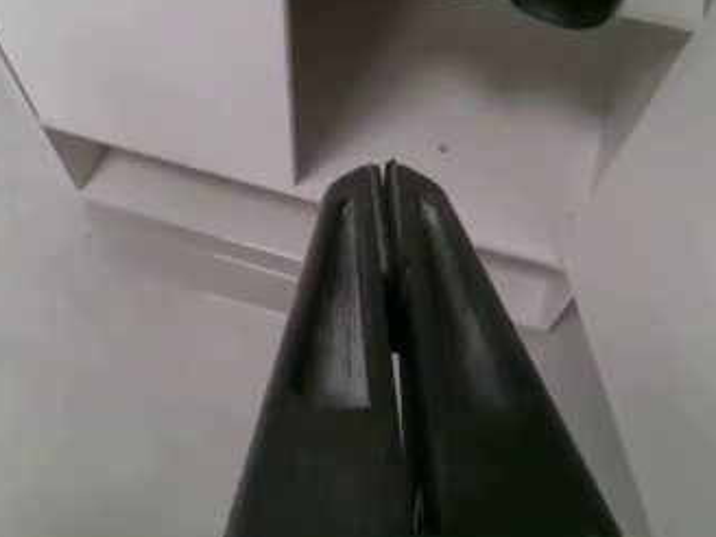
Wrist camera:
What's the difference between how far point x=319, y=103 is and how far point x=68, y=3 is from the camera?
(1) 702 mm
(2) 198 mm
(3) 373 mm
(2) 198 mm
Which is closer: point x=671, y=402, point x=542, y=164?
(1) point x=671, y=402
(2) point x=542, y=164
(1) point x=671, y=402
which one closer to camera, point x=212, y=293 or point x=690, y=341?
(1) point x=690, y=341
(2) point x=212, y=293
(1) point x=690, y=341
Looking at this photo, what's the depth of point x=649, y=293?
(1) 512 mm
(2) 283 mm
(1) 512 mm
